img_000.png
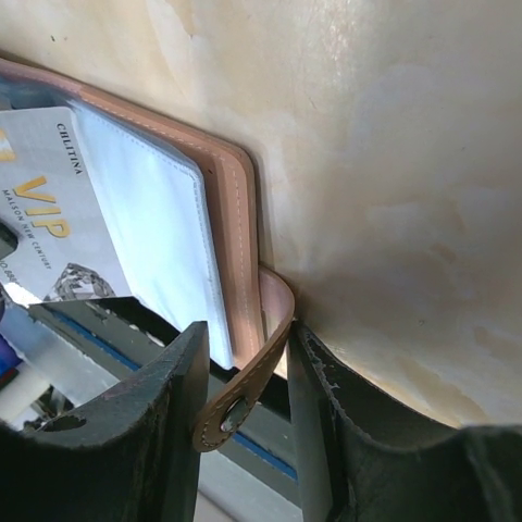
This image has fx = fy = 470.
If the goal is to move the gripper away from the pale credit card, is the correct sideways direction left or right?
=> right
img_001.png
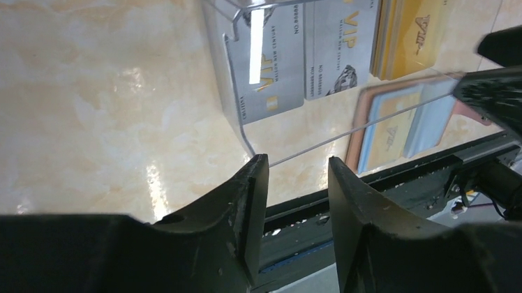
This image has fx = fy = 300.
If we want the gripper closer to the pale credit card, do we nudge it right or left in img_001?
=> right
